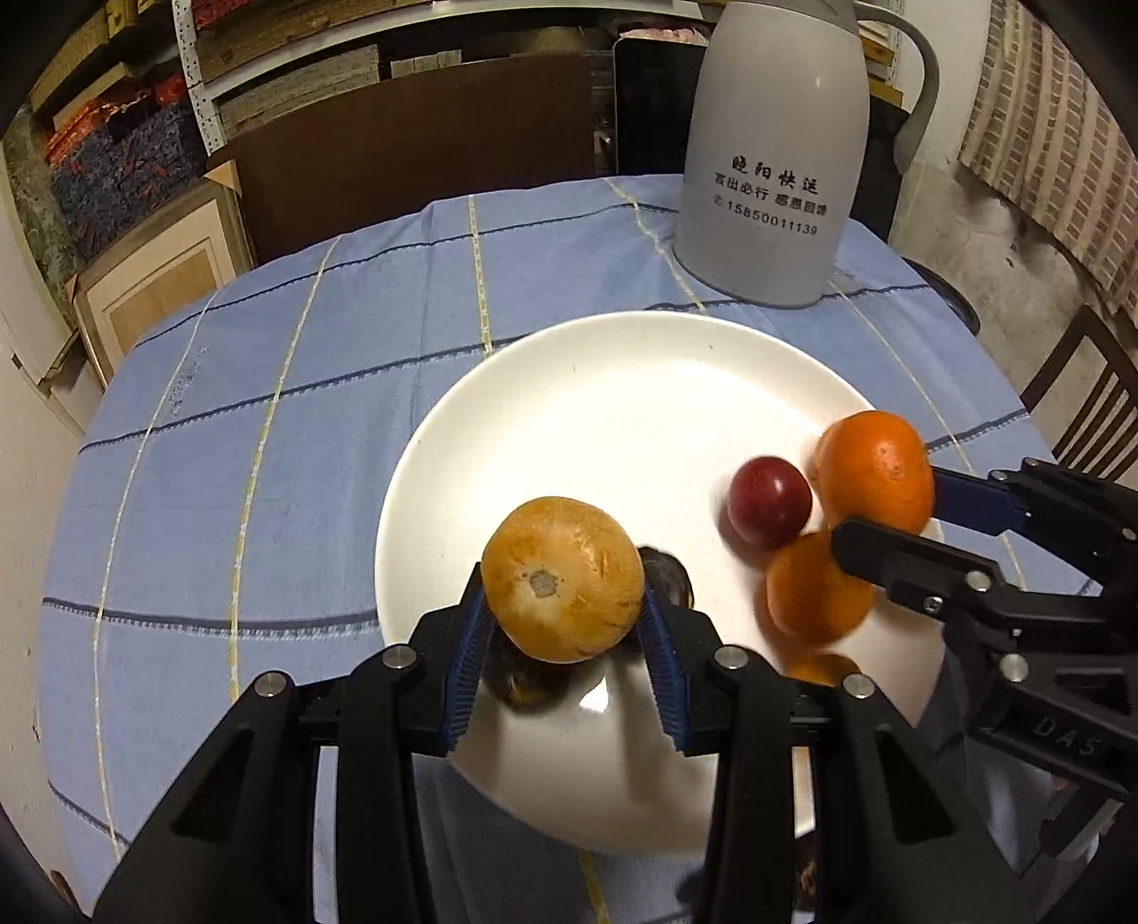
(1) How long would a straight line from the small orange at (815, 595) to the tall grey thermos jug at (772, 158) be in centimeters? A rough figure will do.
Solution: 26 cm.
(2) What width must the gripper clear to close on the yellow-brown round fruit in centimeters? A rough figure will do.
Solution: 4 cm.
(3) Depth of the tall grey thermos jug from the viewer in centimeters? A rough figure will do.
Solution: 21 cm.
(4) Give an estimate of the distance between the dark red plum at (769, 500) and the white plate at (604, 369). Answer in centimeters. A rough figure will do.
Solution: 12 cm.
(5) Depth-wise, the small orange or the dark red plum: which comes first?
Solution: The small orange.
